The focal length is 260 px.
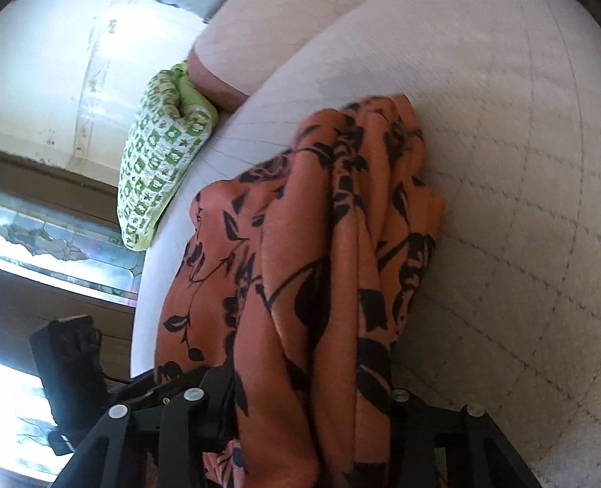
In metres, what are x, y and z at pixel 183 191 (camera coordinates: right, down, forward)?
(-0.297, -0.141, 0.625)

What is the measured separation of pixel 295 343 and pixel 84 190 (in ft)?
4.940

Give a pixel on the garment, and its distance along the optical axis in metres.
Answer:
(310, 252), 0.086 metres

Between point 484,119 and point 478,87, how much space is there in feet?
0.112

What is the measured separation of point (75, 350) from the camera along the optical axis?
150mm

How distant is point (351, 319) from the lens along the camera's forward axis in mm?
76

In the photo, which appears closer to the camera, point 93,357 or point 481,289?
point 481,289

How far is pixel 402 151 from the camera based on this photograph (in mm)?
131

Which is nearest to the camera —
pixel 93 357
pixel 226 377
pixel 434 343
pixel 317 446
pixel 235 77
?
pixel 317 446

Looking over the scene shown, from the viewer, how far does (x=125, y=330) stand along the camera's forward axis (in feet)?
3.246

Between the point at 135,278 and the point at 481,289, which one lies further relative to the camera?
the point at 135,278

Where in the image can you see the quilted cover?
(524, 188)

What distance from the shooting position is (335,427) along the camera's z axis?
0.061m

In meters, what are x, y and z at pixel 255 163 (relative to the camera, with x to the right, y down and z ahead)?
(-0.060, -0.110, 0.342)

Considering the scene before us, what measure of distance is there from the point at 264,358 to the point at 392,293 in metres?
0.057

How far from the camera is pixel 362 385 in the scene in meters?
0.065

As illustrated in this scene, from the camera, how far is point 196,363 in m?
0.168

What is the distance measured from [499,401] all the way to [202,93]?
0.773 m

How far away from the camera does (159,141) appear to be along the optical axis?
547 millimetres
